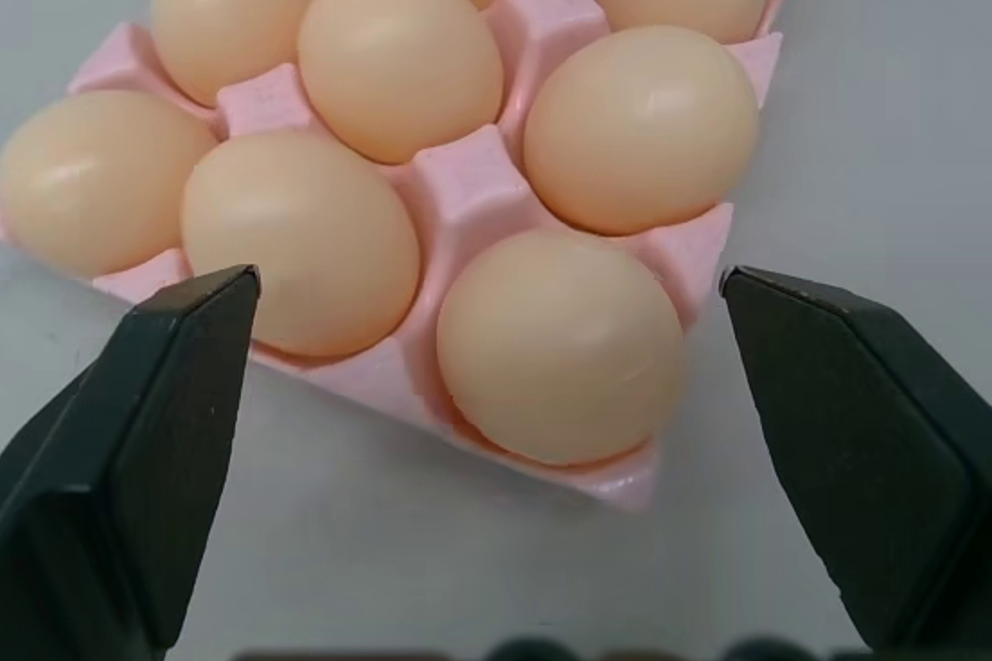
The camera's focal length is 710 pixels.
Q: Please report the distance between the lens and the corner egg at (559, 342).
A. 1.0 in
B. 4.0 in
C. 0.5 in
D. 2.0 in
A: B.
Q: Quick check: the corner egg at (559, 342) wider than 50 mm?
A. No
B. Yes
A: A.
